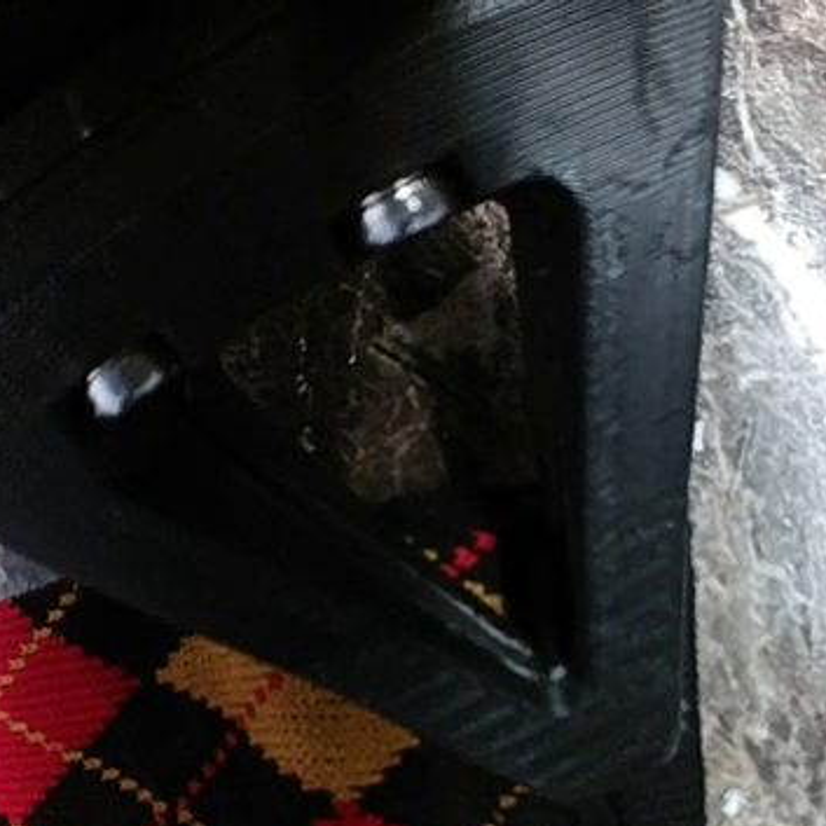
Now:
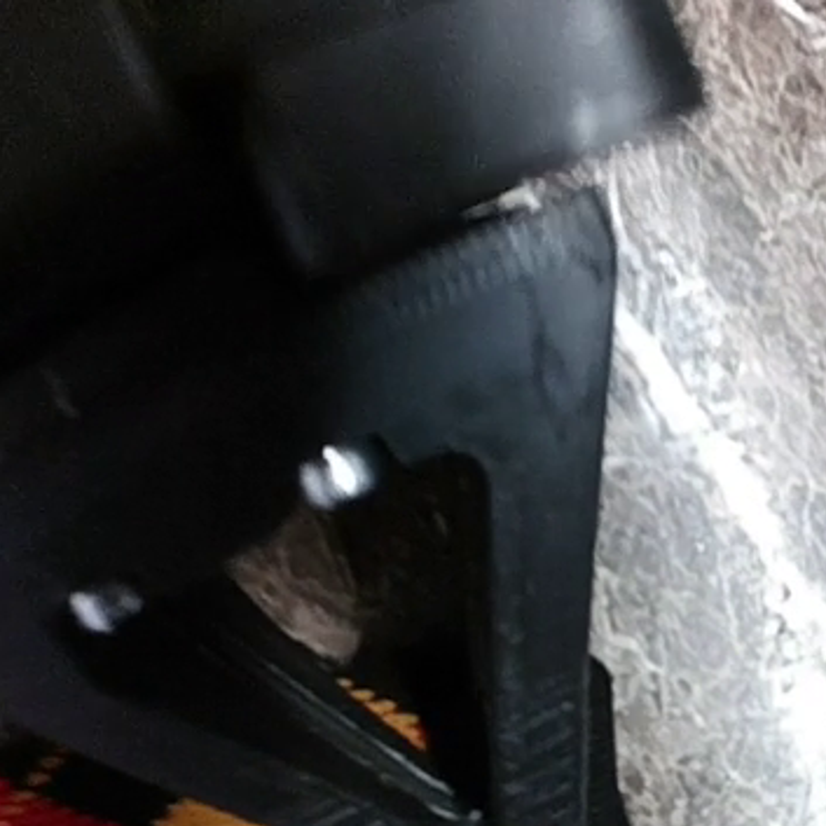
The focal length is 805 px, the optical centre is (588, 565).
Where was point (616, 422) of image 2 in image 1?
[758, 332]
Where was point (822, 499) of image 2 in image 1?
out of view
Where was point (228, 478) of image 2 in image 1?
moved
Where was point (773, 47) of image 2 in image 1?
out of view
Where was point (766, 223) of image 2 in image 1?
out of view
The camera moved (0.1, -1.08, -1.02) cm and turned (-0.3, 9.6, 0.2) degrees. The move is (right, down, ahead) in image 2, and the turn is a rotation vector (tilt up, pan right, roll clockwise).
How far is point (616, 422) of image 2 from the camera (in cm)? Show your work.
Match in image 1: (758, 332)
Lens distortion: too large to triangulate
Estimated depth ~ 11.7 cm
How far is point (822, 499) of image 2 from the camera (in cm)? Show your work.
Match in image 1: out of view, so can't triangulate
Estimated depth ~ 11.9 cm
